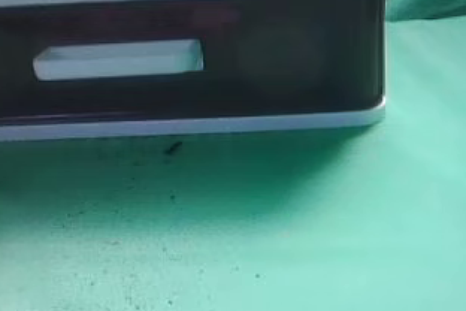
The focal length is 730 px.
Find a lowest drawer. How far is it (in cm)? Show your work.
Pixel: (130, 63)
Endpoints: (132, 2), (139, 123)
Apparent span = √((139 - 132)² + (123 - 2)²) = 121 px
Real span ≈ 7.7 cm
Distance from the camera = focal length × real span / apparent span = 730 × 7.7 / 121 = 46.5 cm
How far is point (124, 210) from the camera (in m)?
0.432
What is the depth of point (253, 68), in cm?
47.5
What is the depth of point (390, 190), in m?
0.431
